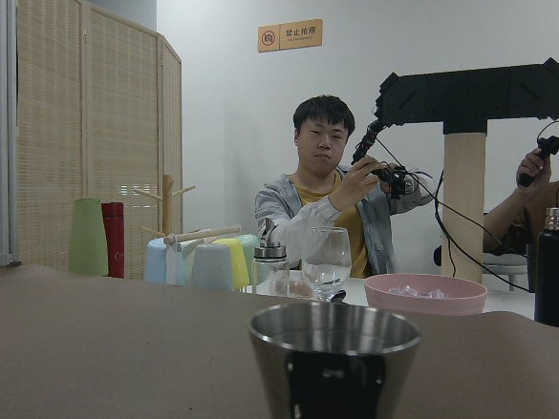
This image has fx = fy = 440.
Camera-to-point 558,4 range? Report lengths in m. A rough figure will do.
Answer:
2.1 metres.
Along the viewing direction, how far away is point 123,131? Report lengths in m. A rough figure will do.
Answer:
1.8 metres.
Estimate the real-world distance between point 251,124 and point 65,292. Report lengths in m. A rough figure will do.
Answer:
2.2 metres.
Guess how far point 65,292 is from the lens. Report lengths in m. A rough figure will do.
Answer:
0.6 metres.
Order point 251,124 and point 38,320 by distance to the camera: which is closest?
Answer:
Point 38,320.
